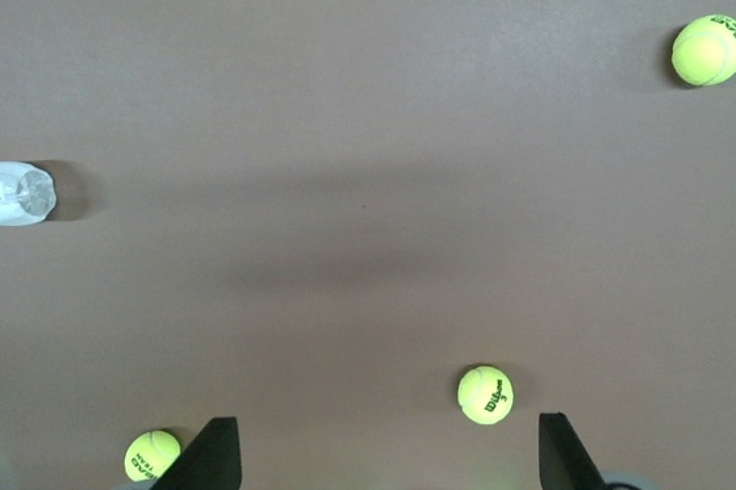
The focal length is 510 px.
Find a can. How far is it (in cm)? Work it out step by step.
Position in the image: (24, 193)
Edge pixels: (28, 163), (28, 223)
Span in the image = 223 - 163 = 60 px
Actual span ≈ 7.1 cm
Depth = focal length * actual span / span in the image = 510 * 7.1 / 60 = 60.4 cm
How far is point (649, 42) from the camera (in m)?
0.540
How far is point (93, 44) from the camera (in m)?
0.577
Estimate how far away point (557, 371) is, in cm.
65.0
